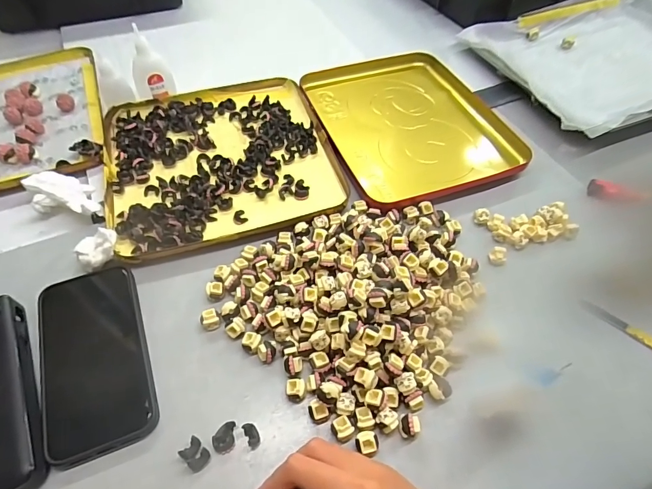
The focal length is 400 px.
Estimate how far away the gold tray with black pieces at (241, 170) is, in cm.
45.1
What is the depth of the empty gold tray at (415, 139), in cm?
49.1
